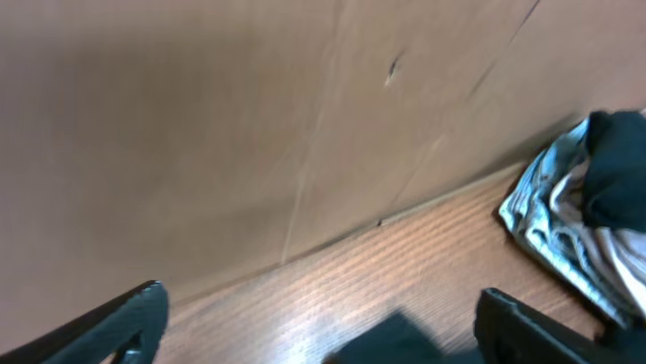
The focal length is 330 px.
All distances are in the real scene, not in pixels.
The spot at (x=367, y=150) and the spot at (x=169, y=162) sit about 12.8 cm from each other.
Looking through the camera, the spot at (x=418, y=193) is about 37.7 cm away.
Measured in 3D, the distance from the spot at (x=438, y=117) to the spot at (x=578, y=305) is 30.0 cm.
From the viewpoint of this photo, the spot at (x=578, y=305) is 36.0 cm away.
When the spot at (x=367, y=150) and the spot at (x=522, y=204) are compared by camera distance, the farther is the spot at (x=522, y=204).
